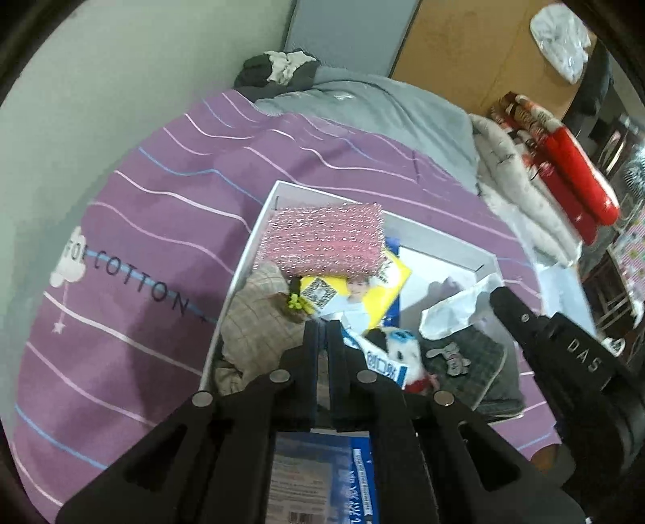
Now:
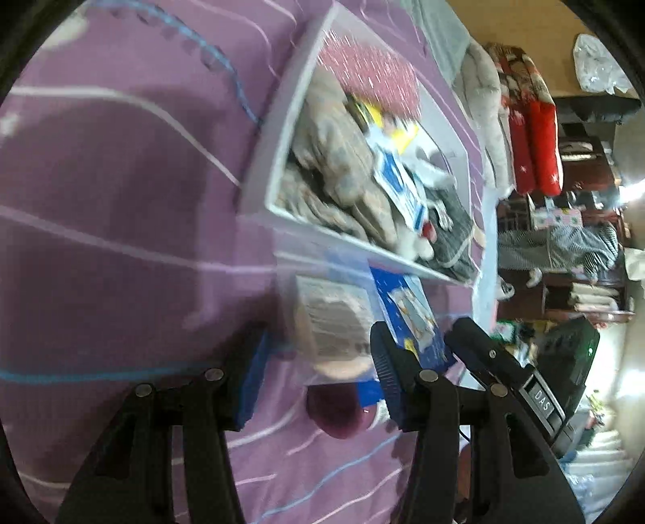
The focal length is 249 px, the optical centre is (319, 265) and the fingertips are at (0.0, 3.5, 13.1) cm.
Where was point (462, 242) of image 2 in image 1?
[484, 382]
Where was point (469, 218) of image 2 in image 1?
[496, 344]
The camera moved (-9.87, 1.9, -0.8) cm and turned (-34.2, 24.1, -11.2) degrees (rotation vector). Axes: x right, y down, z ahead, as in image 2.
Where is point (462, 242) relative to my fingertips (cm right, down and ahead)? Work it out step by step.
Match in image 1: (484, 382)
Lens distortion: large, but it has little effect on this depth
With the camera's turn undone = (484, 382) rotated by (34.2, -24.1, 11.2) degrees = (344, 233)
Parallax in x = 344 - 462 = -118 px
Pixels from centre = 344 - 319 = 25 px
Depth = (focal length * move right - pixels from centre * move ahead) / parallax = (249 * (-9.87) - 25 * (-0.8)) / (-118) = (-2457.63 - (-20)) / (-118) = -2437.63 / (-118) = 20.7 cm
Right of the camera: about 13.5 cm
Down from the camera: about -2.2 cm
From the fingertips = (right, down, depth) - fingertips = (13.5, -2.2, 20.7) - (0.0, 3.5, 13.1) = (13.5, -5.7, 7.6) cm
Between the fingers? no
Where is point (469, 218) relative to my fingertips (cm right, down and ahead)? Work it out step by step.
Match in image 1: (496, 344)
Lens distortion: large, but it has little effect on this depth
With the camera's turn undone = (496, 344) rotated by (34.2, -24.1, 11.2) degrees = (364, 207)
Parallax in x = 364 - 469 = -105 px
Pixels from centre = 364 - 319 = 45 px
Depth = (focal length * move right - pixels from centre * move ahead) / parallax = (249 * (-9.87) - 45 * (-0.8)) / (-105) = (-2457.63 - (-36)) / (-105) = -2421.63 / (-105) = 23.1 cm
Right of the camera: about 16.4 cm
Down from the camera: about -5.1 cm
From the fingertips = (right, down, depth) - fingertips = (16.4, -5.1, 23.1) - (0.0, 3.5, 13.1) = (16.4, -8.6, 10.0) cm
Between the fingers? no
